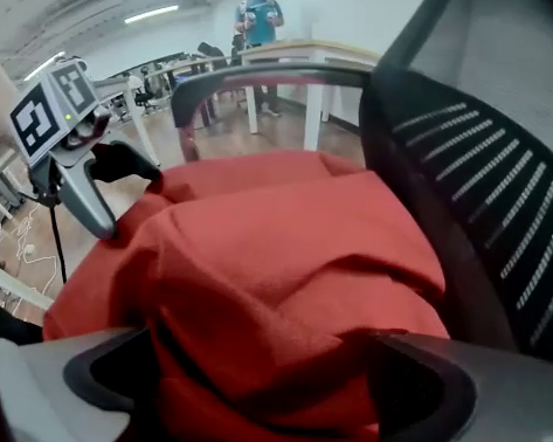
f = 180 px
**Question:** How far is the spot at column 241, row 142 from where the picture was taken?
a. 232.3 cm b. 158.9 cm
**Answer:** b.

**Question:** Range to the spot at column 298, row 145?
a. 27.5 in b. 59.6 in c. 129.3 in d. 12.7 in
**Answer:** b.

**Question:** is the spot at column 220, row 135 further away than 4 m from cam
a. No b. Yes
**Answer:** a.

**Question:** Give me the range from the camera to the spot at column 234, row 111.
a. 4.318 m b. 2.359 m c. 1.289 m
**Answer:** b.

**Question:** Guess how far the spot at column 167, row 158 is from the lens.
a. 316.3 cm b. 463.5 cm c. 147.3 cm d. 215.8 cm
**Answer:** c.

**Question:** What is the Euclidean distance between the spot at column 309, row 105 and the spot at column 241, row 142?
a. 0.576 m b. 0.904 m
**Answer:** b.

